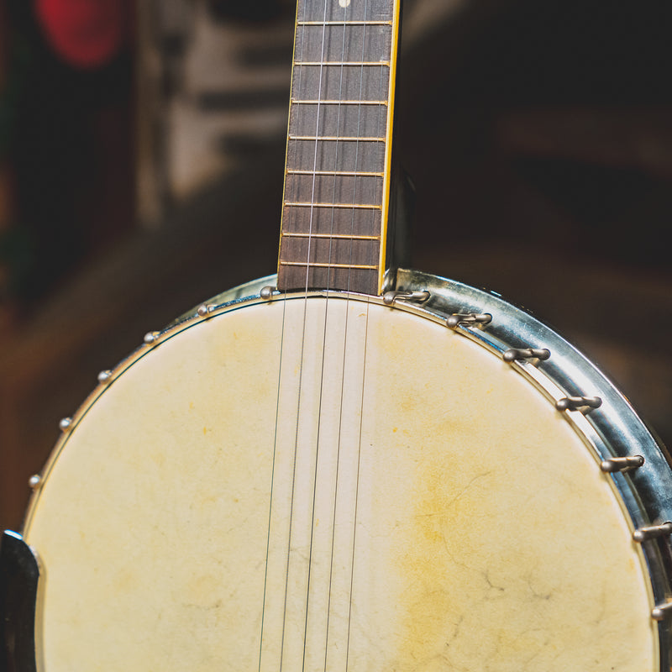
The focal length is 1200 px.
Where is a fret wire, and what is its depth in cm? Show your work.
Position in the image: (331, 236)
Edges: (282, 234), (380, 238)
Size in the image = sqrt((380 - 282)^2 + (238 - 234)^2) = 98 px
Actual size: about 4.9 cm
Distance from the camera = focal length * actual size / size in the image = 1200 * 4.9 / 98 = 60.0 cm
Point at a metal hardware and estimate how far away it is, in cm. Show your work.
Position in the image: (622, 464)
Edges: (600, 467), (644, 460)
Size in the image = sqrt((644 - 600)^2 + (467 - 460)^2) = 45 px
Actual size: about 2.0 cm
Distance from the camera = focal length * actual size / size in the image = 1200 * 2.0 / 45 = 53.3 cm
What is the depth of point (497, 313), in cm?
58.3
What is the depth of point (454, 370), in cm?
57.0
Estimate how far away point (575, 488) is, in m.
0.547
